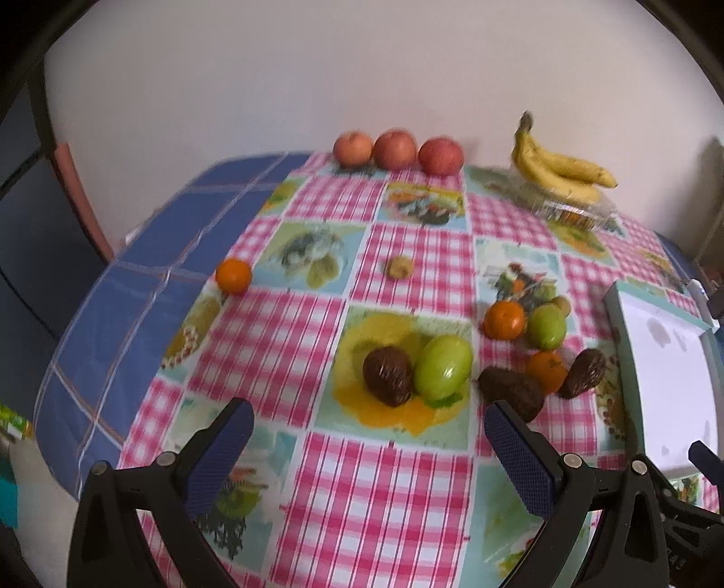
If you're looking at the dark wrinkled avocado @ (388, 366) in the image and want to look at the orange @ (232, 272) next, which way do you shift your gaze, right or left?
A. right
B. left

B.

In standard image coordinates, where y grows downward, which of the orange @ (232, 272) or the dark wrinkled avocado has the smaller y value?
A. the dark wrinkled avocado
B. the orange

B.

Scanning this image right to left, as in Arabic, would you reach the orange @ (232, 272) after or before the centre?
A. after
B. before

A.

